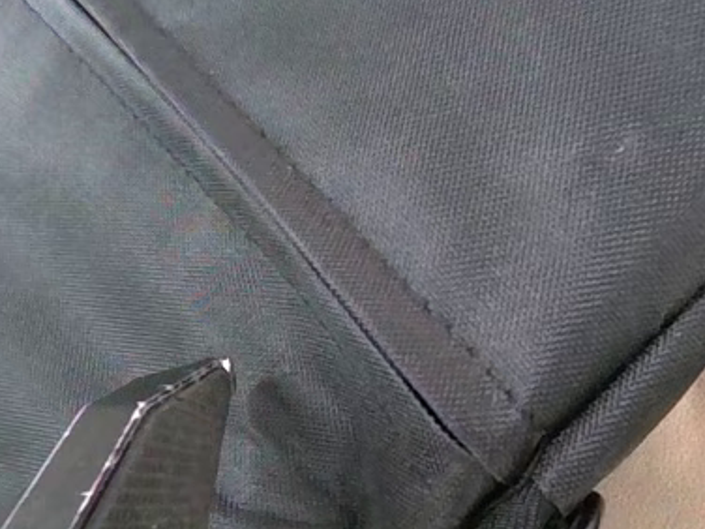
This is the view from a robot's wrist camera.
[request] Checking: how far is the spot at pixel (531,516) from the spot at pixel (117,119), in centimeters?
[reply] 9.7 cm
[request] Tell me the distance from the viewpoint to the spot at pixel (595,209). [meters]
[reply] 0.094 m
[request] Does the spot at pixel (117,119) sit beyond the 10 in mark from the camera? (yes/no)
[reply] No
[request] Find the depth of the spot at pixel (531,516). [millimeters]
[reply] 89 mm
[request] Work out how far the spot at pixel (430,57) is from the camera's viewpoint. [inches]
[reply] 4.3 in
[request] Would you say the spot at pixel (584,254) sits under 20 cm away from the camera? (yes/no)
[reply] Yes
